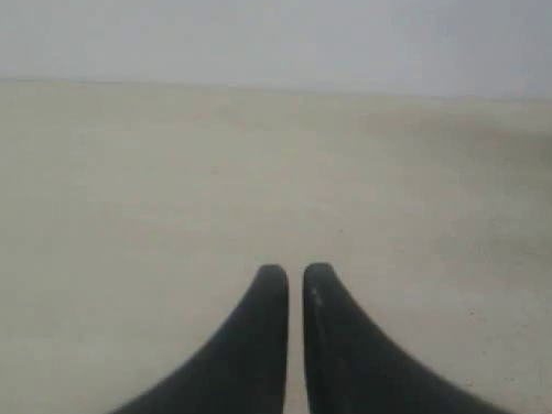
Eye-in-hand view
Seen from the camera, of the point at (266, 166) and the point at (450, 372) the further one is the point at (266, 166).
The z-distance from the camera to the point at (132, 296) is 0.37 metres.
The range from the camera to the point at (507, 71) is 0.63 metres.
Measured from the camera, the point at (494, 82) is 0.64 metres away.
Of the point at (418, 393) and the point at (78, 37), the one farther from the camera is the point at (78, 37).
